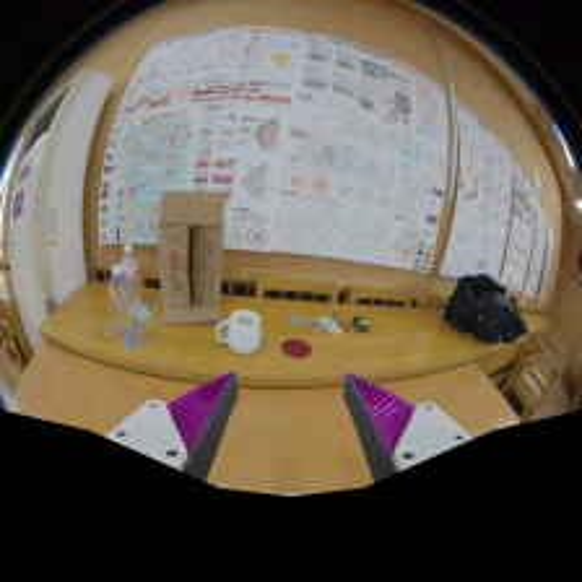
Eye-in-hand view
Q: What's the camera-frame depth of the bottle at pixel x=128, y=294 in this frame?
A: Roughly 0.486 m
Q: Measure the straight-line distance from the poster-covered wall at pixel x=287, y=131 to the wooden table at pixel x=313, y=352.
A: Roughly 0.804 m
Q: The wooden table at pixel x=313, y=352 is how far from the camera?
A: Roughly 0.661 m
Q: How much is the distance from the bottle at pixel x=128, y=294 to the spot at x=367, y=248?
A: Roughly 0.921 m
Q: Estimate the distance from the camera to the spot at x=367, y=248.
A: Roughly 0.957 m
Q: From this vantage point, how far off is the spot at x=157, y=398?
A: Roughly 0.434 m
